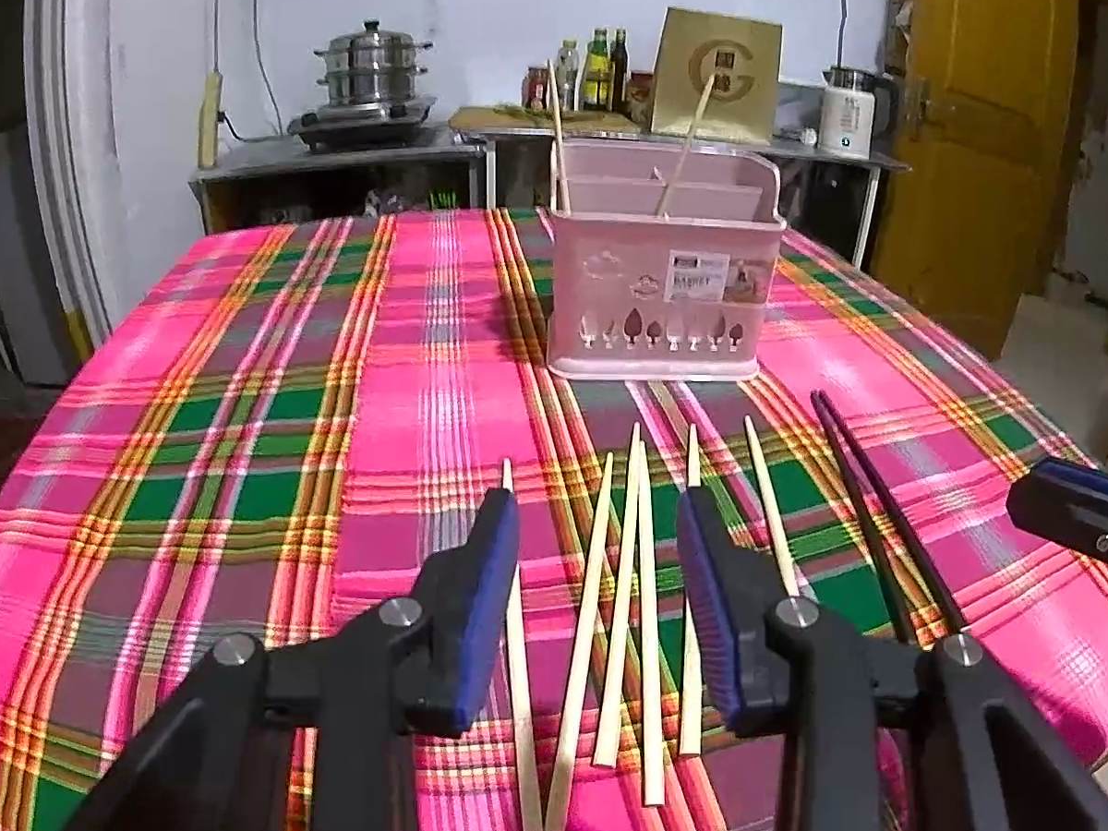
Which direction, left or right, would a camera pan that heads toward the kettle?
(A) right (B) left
(A) right
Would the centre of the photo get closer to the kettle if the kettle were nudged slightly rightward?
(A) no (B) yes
(A) no
